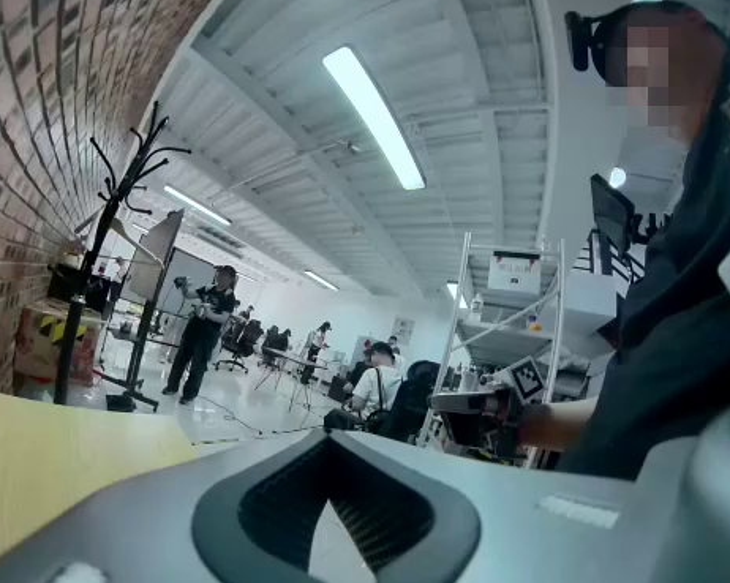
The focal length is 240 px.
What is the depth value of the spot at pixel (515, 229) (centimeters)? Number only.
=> 267.7
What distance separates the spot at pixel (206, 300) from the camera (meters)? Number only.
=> 1.945
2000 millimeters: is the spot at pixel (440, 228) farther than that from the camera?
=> yep
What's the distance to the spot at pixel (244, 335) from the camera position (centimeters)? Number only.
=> 432.0
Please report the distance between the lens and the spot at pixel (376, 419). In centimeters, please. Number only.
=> 165.1
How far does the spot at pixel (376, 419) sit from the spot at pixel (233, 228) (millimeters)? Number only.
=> 4596
